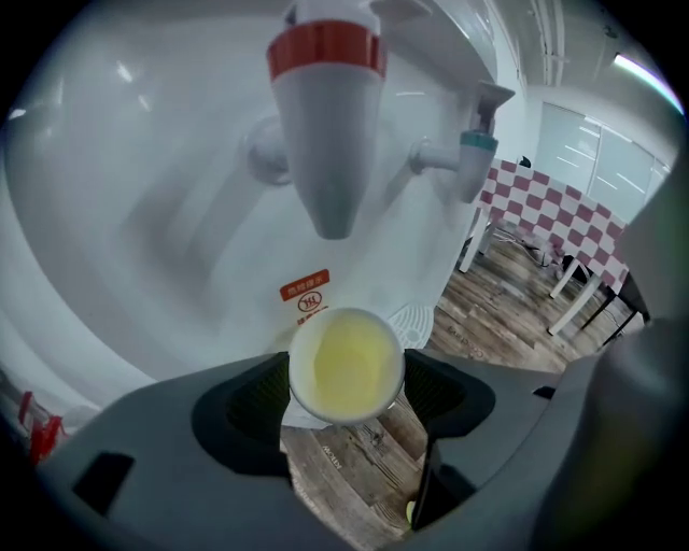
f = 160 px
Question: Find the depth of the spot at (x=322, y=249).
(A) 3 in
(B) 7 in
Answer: (A) 3 in

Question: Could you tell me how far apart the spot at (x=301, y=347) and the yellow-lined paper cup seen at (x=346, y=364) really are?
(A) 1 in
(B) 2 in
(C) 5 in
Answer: (A) 1 in

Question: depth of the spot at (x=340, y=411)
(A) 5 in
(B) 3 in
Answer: (B) 3 in

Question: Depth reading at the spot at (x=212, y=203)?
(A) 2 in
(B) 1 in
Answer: (A) 2 in

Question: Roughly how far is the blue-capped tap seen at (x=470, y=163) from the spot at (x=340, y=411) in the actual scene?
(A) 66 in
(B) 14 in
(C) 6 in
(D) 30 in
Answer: (C) 6 in

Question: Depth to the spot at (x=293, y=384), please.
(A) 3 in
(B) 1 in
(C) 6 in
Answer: (A) 3 in

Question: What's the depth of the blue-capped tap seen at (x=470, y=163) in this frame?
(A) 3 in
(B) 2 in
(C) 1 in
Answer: (A) 3 in

